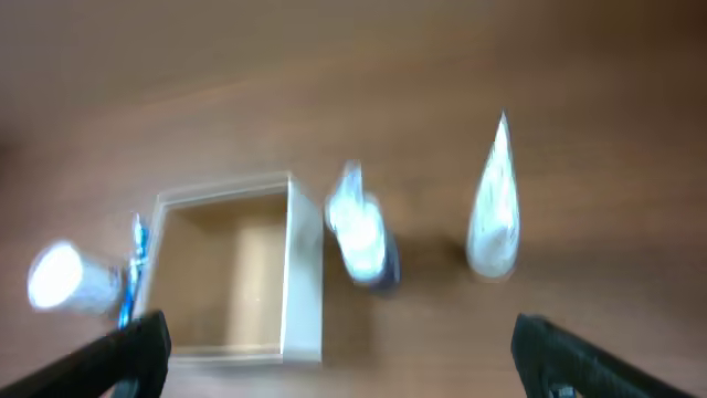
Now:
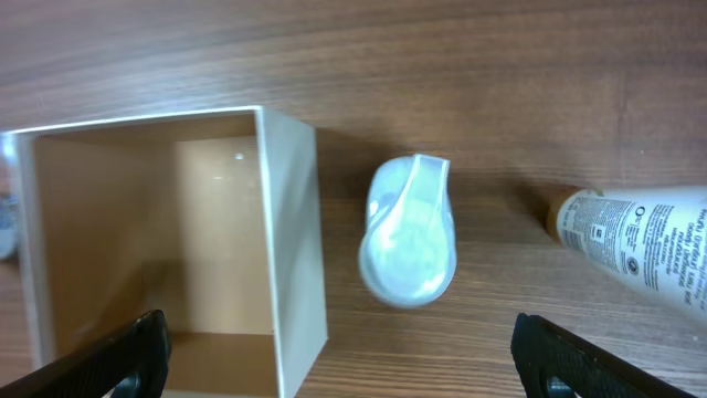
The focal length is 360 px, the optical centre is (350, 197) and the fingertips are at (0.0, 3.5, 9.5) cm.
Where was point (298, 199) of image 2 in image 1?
[309, 246]
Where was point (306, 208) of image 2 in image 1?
[313, 255]
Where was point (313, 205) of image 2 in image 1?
[318, 259]
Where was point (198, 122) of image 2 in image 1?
[254, 207]
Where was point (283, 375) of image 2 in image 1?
[284, 330]
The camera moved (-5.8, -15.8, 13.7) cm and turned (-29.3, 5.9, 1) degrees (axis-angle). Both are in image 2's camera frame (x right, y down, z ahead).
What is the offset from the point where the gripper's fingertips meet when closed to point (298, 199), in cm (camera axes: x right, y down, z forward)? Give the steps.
Match in image 1: (309, 246)
Lens distortion: small
With the camera's turn undone = (309, 246) rotated by (29.3, -5.9, -1) degrees = (265, 55)
Shift in y = 55 - 199 = -144 px
Pixels from centre = 55 - 197 = -142 px
Depth = (focal length * move down - pixels from centre * move ahead) / shift = (360 * (-15.8) - (-142) * 13.7) / (-144) = (-5688 - (-1945.4)) / (-144) = -3742.6 / (-144) = 26.0 cm
Right of the camera = (x - centre x) * depth / focal length = (298 - 350) * 26.0 / 360 = -3.8 cm
Down from the camera = (y - centre y) * depth / focal length = (199 - 197) * 26.0 / 360 = 0.1 cm
Offset = (right, down, depth) - fingertips = (-3.8, 0.1, 26.0) - (0.0, 3.5, 9.5) = (-3.8, -3.4, 16.5) cm
If I closed now, would that point be between the fingertips? no
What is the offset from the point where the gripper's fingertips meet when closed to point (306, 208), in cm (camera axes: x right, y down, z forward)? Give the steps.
Match in image 1: (313, 255)
Lens distortion: small
With the camera's turn undone = (313, 255) rotated by (29.3, -5.9, -1) degrees = (271, 65)
Shift in y = 65 - 208 = -143 px
Pixels from centre = 65 - 197 = -132 px
Depth = (focal length * move down - pixels from centre * move ahead) / shift = (360 * (-15.8) - (-132) * 13.7) / (-143) = (-5688 - (-1808.4)) / (-143) = -3879.6 / (-143) = 27.1 cm
Right of the camera = (x - centre x) * depth / focal length = (306 - 350) * 27.1 / 360 = -3.3 cm
Down from the camera = (y - centre y) * depth / focal length = (208 - 197) * 27.1 / 360 = 0.8 cm
Offset = (right, down, depth) - fingertips = (-3.3, 0.8, 27.1) - (0.0, 3.5, 9.5) = (-3.3, -2.7, 17.6) cm
If I closed now, would that point be between the fingertips? no
